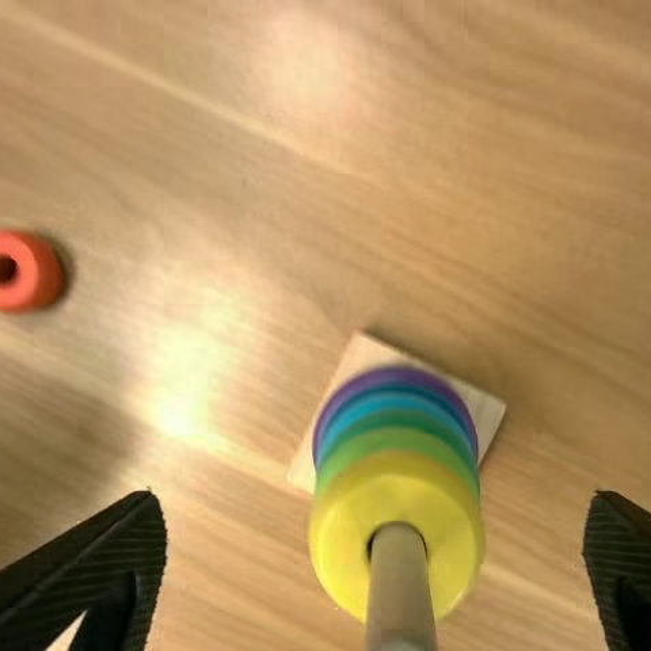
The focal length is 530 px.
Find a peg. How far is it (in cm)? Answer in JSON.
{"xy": [402, 592], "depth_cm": 11.4}
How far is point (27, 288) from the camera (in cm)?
26.4
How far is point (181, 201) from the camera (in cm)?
28.0
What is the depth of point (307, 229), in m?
0.278
